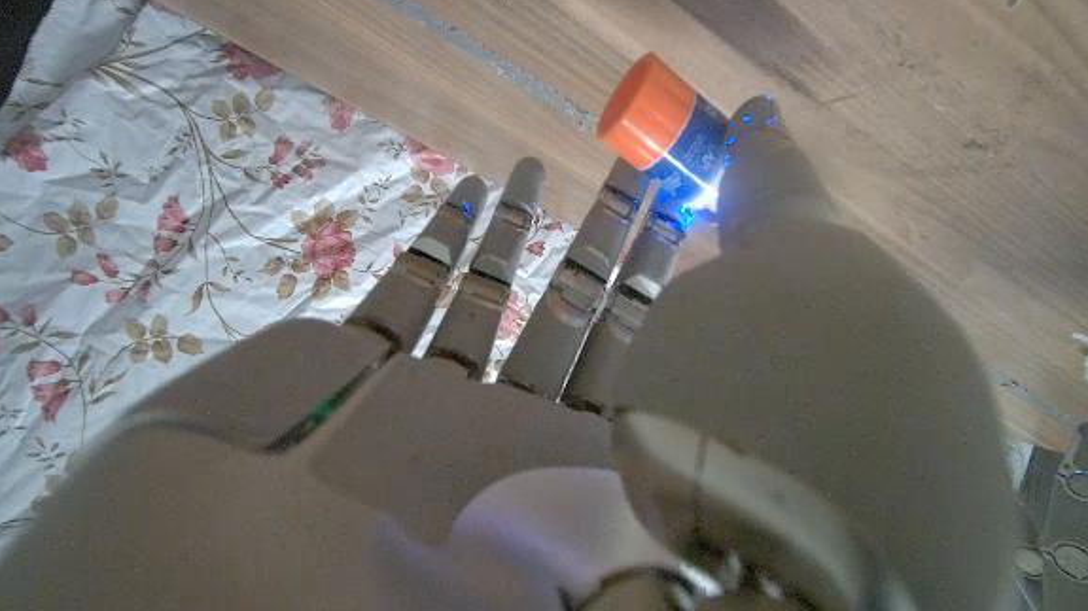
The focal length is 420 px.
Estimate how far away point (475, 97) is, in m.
0.315
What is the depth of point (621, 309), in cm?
12.4
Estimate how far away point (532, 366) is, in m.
0.109
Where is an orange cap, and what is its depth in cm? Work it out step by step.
Position in the image: (649, 103)
Opposite edges: (616, 89), (676, 136)
Size in pixels = √((676 - 616)² + (136 - 89)²) = 76 px
Physical size ≈ 2.2 cm
Depth = focal length × physical size / size in pixels = 420 × 2.2 / 76 = 12.2 cm
